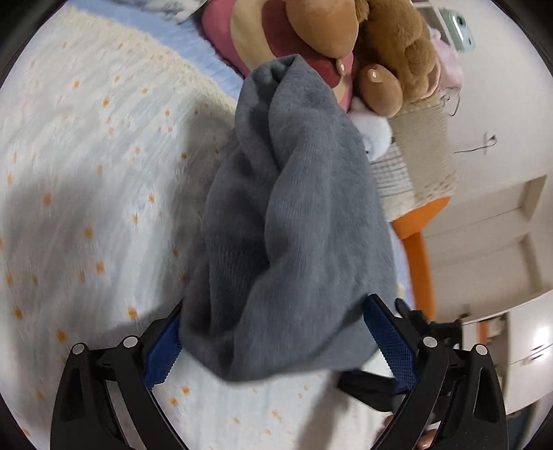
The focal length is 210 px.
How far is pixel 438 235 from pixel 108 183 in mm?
2479

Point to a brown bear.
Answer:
(390,45)

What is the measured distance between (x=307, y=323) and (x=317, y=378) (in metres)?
0.15

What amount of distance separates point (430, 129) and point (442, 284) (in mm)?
2185

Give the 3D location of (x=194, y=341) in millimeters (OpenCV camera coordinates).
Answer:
(-39, 48, 85)

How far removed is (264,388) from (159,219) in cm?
13.7

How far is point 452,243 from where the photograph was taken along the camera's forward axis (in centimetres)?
166.3

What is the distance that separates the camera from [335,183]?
3.95 inches

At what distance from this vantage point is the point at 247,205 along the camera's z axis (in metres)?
0.10

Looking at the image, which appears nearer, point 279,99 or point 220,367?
point 220,367

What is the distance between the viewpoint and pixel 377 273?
11.6 centimetres

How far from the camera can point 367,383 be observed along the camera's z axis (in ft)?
0.60

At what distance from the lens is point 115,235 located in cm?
8.8

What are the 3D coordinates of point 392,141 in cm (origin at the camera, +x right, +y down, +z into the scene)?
(25.9, -22.0, 39.8)

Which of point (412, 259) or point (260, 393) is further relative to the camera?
point (412, 259)

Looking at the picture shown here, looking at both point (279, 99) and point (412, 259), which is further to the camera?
point (412, 259)

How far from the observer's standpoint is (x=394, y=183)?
18.30 inches

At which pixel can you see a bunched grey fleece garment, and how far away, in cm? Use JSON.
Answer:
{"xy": [290, 221], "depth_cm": 8.1}

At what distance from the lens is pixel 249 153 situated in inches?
4.33
